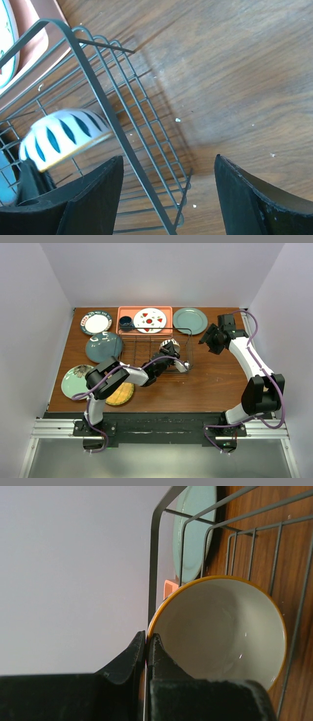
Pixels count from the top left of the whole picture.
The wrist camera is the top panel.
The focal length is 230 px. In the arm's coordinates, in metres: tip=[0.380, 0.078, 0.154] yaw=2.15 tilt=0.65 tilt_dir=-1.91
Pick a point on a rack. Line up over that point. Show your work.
Rack: pixel (131, 155)
Spot straight below the gripper: (219, 106)
Error right in the picture ≈ -0.049 m
Error up in the picture ≈ -0.023 m
Picture right, in the arm's axes = (cos(yaw), sin(yaw)) = (cos(2.15), sin(2.15)) = (-0.547, 0.837)
Picture up, in the arm's axes = (-sin(yaw), cos(yaw)) = (-0.837, -0.547)
Move = error right × picture right + error up × picture up = -0.049 × (-0.547, 0.837) + (-0.023) × (-0.837, -0.547) = (0.046, -0.028) m
New position = tip + move = (0.380, 0.078) + (0.046, -0.028) = (0.426, 0.050) m
Distance to move = √(0.046² + (-0.028)²) = 0.054 m
Lined up before moving (within 0.02 m)? 0.054 ≥ 0.02, so no
